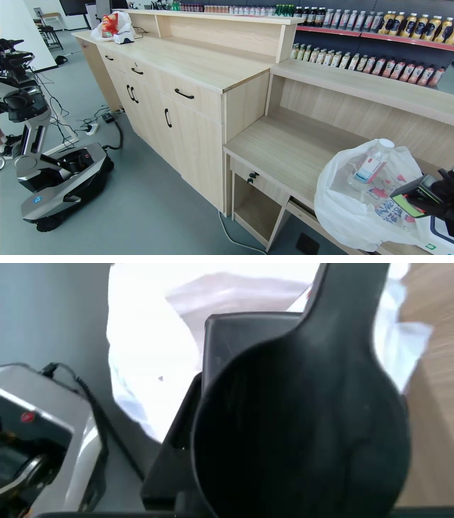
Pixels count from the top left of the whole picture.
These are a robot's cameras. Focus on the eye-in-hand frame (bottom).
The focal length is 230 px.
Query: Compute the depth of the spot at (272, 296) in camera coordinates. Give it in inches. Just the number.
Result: 11
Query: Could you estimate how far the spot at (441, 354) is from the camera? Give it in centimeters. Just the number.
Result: 38
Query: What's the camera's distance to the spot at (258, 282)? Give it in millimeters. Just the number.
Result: 265
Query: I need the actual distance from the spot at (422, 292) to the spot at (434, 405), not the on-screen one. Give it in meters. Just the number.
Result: 0.20
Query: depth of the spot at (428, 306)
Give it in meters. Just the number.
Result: 0.38
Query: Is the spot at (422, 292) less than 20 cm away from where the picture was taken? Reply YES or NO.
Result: NO.
